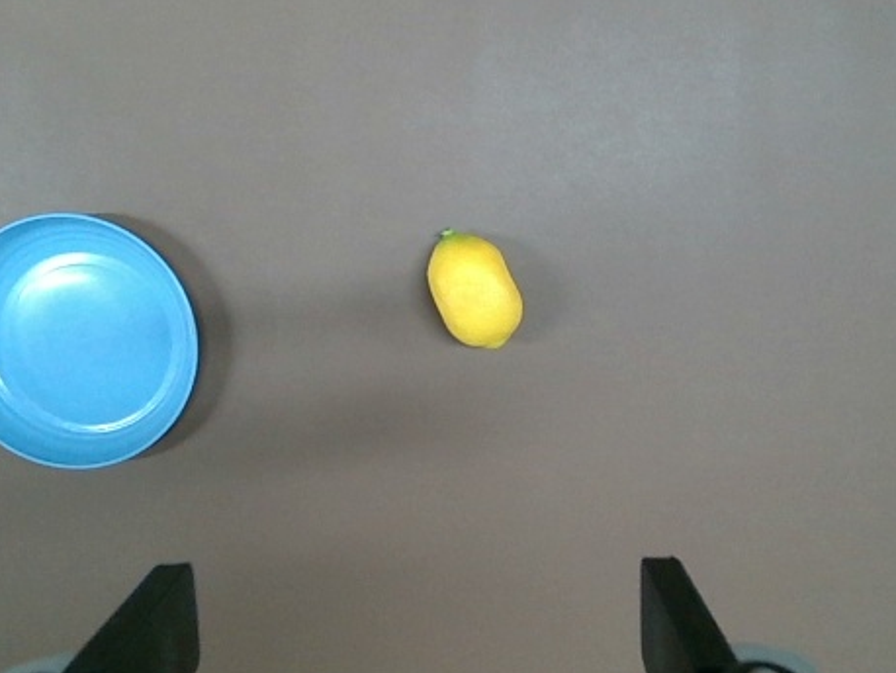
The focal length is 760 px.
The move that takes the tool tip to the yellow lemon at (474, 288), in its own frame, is 17 mm to the right, 21 mm up and 370 mm forward.
